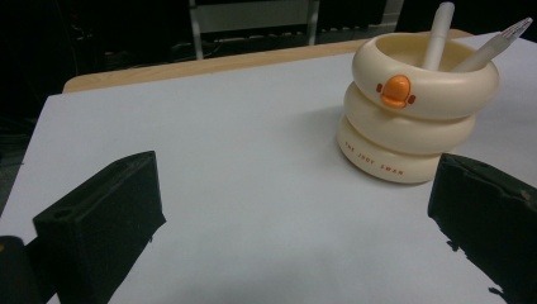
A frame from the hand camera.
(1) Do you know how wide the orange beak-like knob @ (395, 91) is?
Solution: Around 1.6 centimetres across.
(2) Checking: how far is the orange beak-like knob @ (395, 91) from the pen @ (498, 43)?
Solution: About 7.4 centimetres.
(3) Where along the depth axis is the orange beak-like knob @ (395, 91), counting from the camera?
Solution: Maybe 18.1 centimetres.
